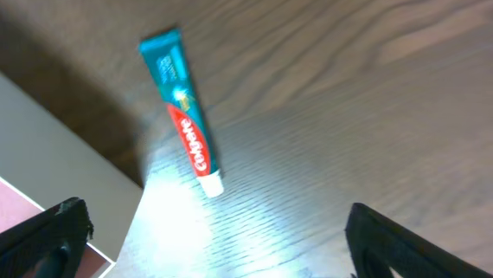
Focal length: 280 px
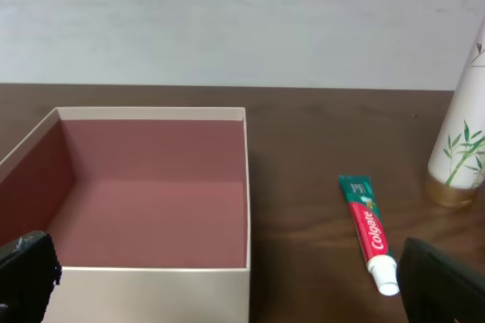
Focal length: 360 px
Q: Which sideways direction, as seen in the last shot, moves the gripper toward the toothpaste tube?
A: right
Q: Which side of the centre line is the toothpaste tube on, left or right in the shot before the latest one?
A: left
